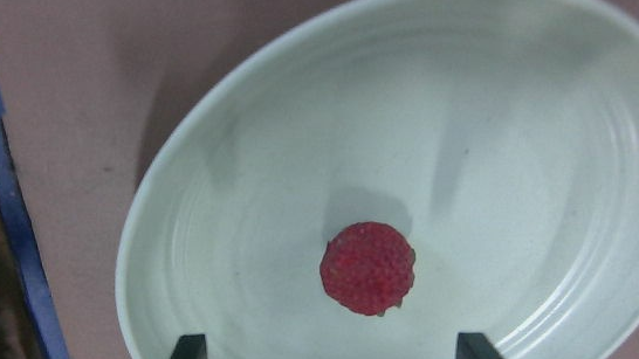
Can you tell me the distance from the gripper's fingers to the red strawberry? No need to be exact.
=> roughly 4 centimeters
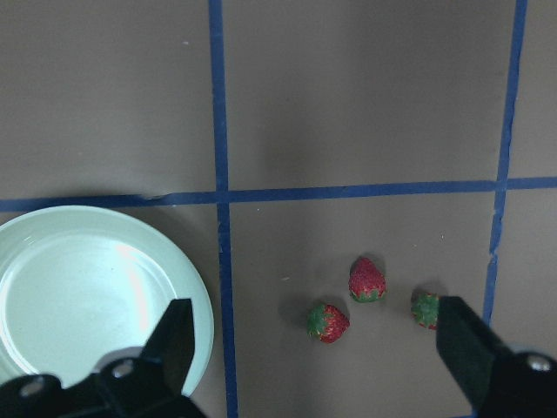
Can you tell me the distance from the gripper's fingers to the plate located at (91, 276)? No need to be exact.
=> roughly 19 centimeters
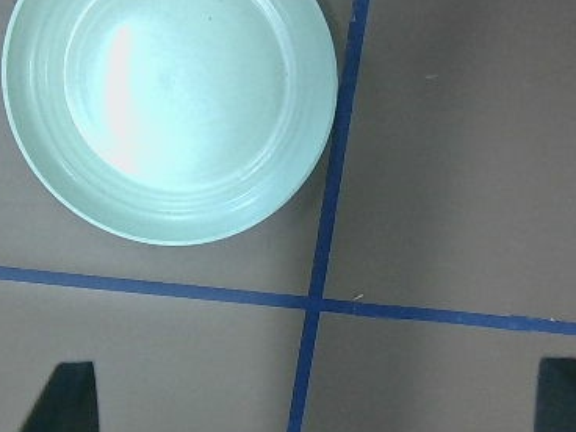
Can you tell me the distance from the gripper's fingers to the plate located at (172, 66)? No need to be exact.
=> roughly 32 centimeters
